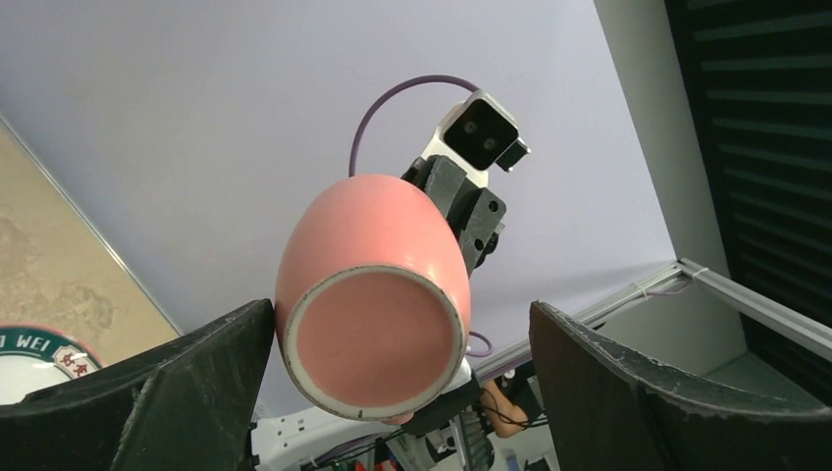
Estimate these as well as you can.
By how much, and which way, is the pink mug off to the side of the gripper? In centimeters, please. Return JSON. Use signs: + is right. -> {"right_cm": -0.8}
